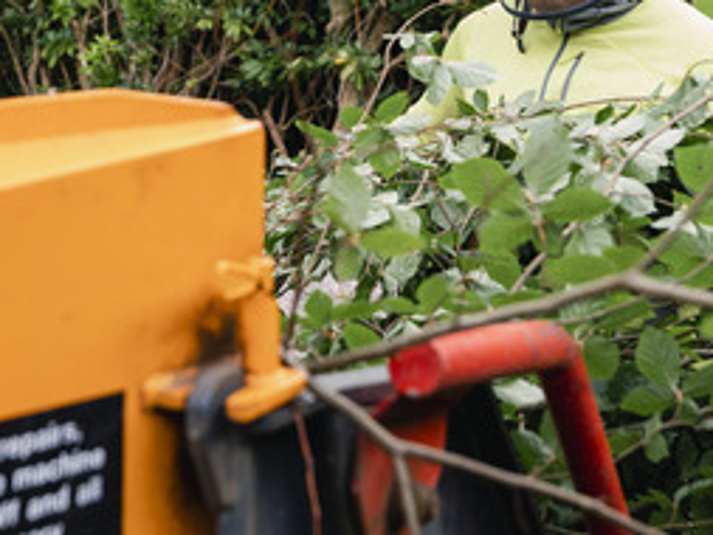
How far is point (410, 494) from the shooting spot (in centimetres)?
143

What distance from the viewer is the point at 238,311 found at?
1377mm

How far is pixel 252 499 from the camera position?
1.39 metres

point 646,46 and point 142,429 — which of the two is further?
point 646,46

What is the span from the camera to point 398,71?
8965 millimetres

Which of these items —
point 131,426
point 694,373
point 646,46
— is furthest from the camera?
point 646,46

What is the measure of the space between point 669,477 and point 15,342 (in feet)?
5.49

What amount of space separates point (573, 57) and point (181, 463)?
10.4 feet

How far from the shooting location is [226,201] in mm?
1378

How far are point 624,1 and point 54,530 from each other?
11.4ft

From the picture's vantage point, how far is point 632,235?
2.30 metres

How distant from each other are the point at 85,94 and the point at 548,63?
3175mm

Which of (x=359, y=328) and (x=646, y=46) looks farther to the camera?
(x=646, y=46)

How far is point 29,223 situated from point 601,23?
3453 millimetres

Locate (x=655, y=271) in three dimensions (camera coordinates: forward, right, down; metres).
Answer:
(2.22, 0.45, 0.00)

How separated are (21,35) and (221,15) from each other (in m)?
2.19

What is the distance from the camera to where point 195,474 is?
4.44 ft

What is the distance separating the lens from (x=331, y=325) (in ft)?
7.00

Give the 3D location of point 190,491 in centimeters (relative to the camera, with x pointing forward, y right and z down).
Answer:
(136, -16, 21)

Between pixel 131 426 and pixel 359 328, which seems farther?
pixel 359 328

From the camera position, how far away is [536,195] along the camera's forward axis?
1.98m

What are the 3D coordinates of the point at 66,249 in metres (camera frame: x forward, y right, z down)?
(1.21, -0.25, -0.02)

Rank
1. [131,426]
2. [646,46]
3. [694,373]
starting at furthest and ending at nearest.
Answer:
1. [646,46]
2. [694,373]
3. [131,426]
